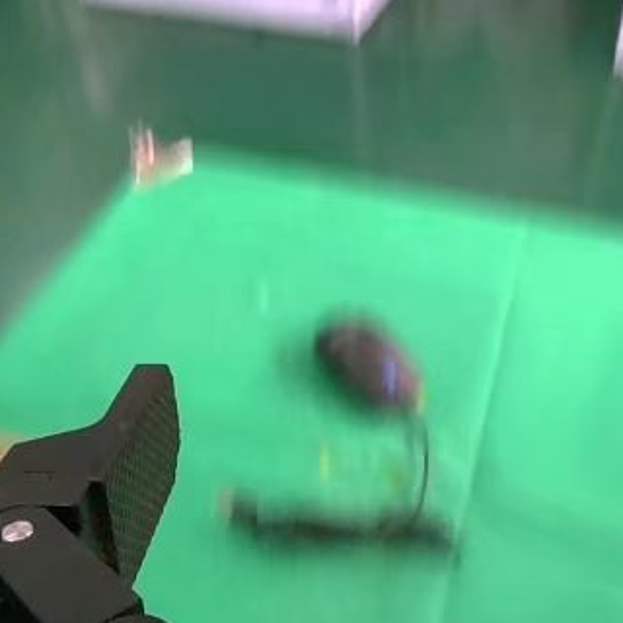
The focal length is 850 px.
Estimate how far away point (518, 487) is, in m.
0.601
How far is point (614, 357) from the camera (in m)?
0.683
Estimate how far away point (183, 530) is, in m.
0.575
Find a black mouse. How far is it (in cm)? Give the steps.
Location: (365, 361)
Edge pixels: (327, 323), (413, 409)
Apparent size = √((413 − 327)² + (409 − 323)²) = 122 px
Actual size ≈ 9.6 cm
Depth = focal length × actual size ÷ apparent size = 850 × 9.6 ÷ 122 = 66.9 cm
